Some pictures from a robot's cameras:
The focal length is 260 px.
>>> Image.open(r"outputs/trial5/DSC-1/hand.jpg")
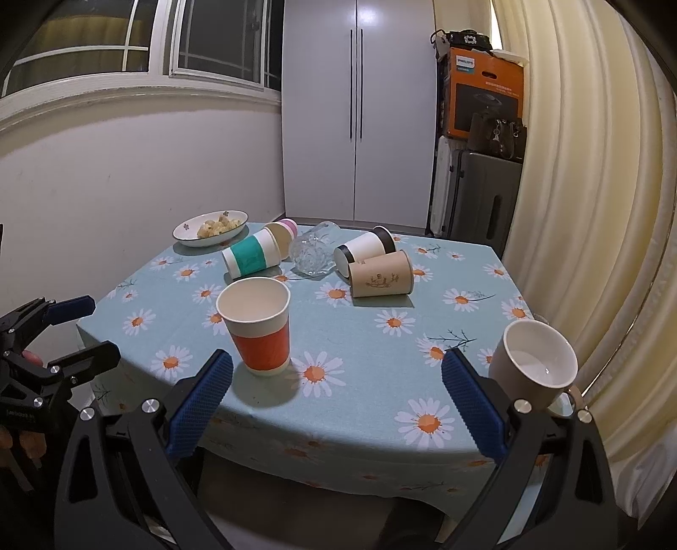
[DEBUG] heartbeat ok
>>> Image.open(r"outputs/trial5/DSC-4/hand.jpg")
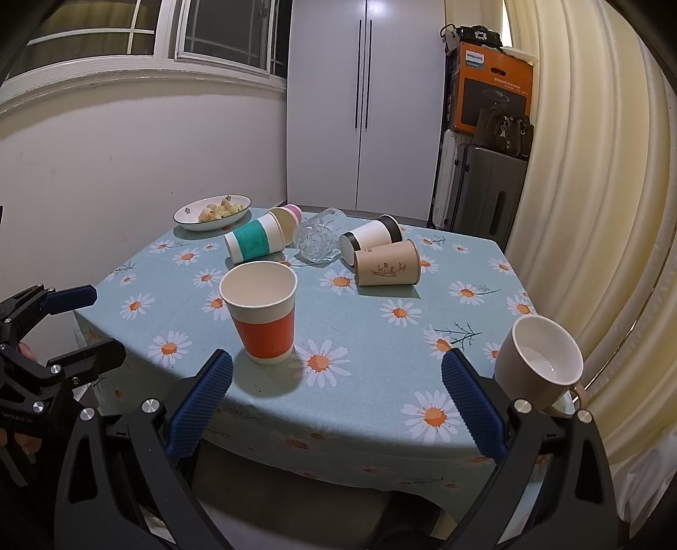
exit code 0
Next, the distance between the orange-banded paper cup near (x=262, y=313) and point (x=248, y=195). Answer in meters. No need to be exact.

1.31

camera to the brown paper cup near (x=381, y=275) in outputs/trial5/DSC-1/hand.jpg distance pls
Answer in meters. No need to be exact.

0.36

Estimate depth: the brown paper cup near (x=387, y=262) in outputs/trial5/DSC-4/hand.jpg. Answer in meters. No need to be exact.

0.35

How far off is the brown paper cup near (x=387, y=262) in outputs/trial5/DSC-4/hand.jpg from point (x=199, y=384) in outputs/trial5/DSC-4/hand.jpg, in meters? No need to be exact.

0.31

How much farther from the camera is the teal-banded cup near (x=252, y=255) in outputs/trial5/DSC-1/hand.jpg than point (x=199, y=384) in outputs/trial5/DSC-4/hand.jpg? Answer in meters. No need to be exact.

0.34

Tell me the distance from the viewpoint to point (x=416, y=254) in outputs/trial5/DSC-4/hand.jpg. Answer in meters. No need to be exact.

0.35

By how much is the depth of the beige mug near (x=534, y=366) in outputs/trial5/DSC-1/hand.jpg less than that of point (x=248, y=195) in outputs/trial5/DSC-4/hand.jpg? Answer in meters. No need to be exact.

1.11

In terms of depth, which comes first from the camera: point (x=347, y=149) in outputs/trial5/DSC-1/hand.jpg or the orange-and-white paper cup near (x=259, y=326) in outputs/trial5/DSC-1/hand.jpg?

orange-and-white paper cup near (x=259, y=326) in outputs/trial5/DSC-1/hand.jpg

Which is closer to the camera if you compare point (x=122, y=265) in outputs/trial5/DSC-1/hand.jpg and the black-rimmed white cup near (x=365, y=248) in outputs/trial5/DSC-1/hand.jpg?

black-rimmed white cup near (x=365, y=248) in outputs/trial5/DSC-1/hand.jpg

